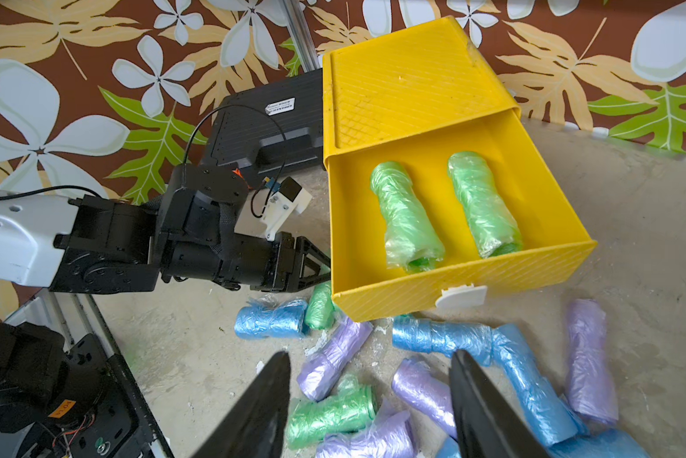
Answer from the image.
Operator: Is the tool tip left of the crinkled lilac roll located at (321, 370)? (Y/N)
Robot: N
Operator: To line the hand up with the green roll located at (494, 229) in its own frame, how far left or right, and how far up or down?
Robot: Right by 103mm; down by 43mm
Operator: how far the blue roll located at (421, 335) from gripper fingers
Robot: About 283mm
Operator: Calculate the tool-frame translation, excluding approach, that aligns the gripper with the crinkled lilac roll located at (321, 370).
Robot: Left by 58mm; down by 244mm
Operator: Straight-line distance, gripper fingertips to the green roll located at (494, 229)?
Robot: About 184mm
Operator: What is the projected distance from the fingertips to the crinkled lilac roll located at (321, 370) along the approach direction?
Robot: About 169mm
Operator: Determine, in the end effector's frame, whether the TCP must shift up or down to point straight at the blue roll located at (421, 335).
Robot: Down
